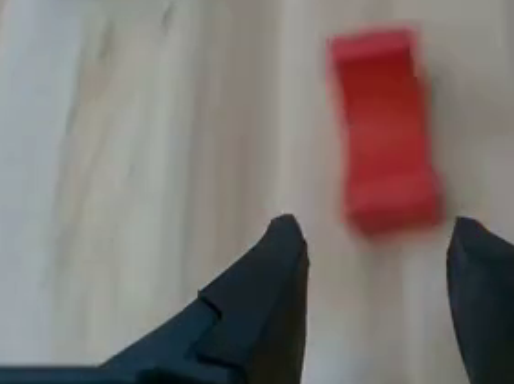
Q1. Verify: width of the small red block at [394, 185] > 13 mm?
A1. yes

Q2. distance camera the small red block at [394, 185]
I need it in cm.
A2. Relative to the camera, the small red block at [394, 185] sits at a depth of 17.0 cm.

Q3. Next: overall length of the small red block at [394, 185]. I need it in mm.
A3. Based on the photo, the length of the small red block at [394, 185] is estimated at 64 mm.

